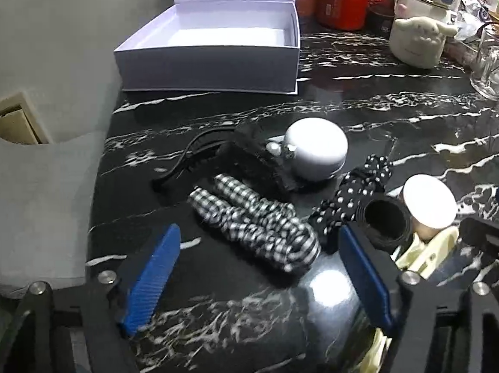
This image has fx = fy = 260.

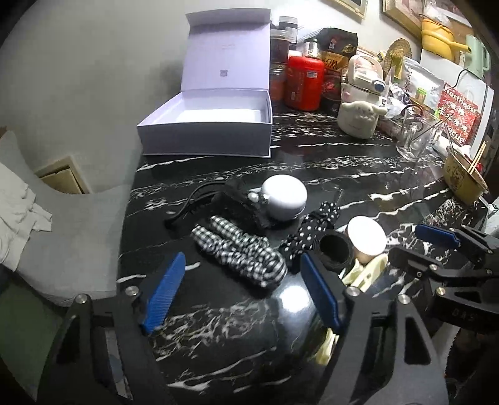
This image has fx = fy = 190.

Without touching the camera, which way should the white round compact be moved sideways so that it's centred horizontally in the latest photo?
left
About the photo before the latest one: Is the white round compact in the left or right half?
right
